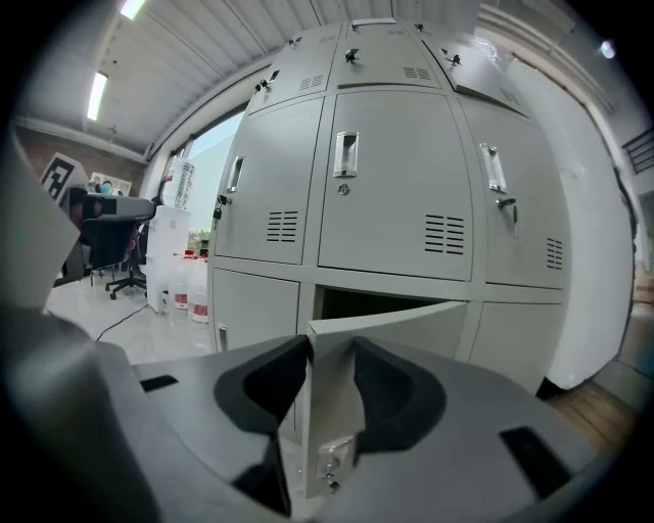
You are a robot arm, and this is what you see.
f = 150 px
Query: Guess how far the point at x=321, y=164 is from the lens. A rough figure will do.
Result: 269 millimeters
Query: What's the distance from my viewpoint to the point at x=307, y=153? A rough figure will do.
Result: 278 millimeters
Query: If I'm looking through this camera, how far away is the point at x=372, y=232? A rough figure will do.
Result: 242 millimeters
